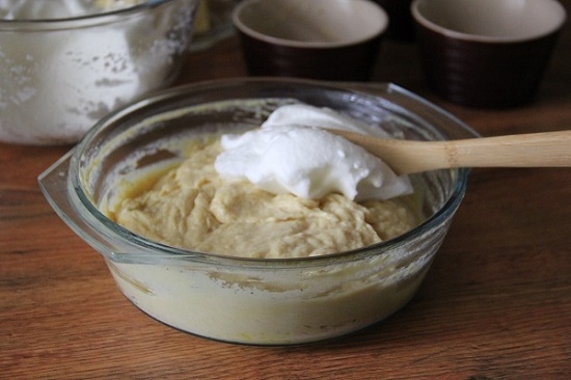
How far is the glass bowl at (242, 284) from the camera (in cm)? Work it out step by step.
Opposite edges: (38, 185), (466, 185)
True span ≈ 21.4 cm
Apparent span = 466 − 38 = 428 px
Focal length ≈ 1320 px
Depth = focal length × true span / apparent span = 1320 × 21.4 / 428 = 66.0 cm
